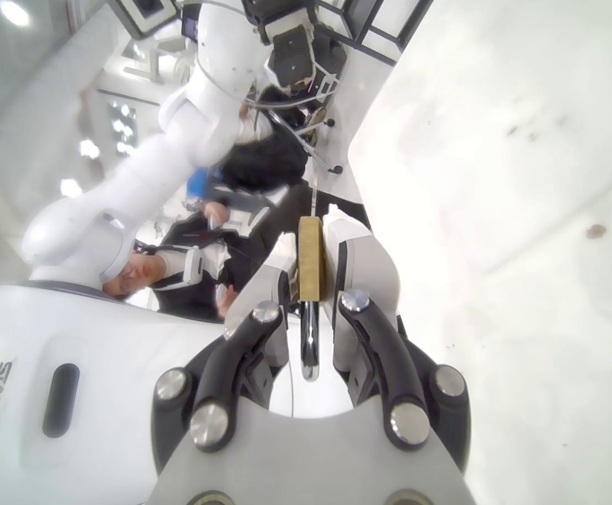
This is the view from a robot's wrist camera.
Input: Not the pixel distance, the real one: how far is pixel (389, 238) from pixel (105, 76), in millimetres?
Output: 5458 mm
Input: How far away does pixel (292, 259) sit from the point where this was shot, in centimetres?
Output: 10.9 cm
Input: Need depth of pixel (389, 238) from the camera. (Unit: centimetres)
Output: 43.0 cm
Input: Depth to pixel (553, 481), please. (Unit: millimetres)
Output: 195 mm
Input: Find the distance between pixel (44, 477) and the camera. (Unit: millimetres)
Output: 230 mm
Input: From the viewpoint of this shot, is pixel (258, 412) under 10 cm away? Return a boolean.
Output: True
